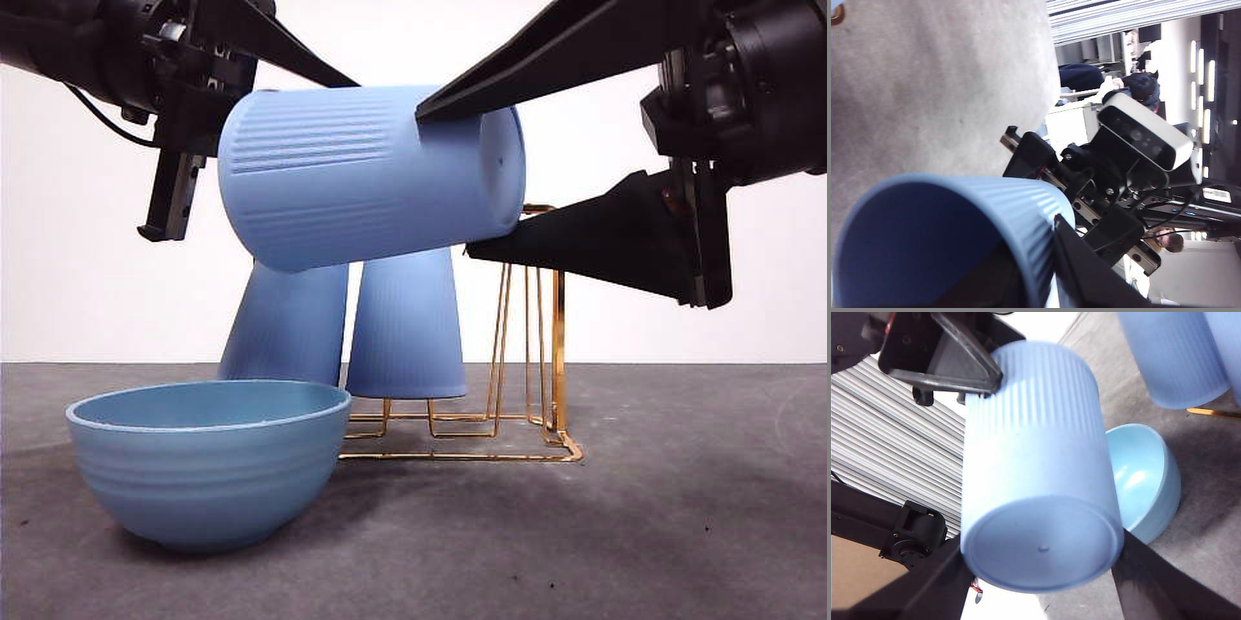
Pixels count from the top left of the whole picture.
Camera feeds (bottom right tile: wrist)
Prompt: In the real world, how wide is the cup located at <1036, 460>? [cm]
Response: 5.3 cm

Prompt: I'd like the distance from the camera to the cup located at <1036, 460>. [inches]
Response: 3.4 in

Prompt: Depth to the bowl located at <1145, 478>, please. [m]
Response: 0.277 m

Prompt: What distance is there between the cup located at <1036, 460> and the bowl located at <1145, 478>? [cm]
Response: 21.5 cm

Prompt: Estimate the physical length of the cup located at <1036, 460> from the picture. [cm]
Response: 9.9 cm

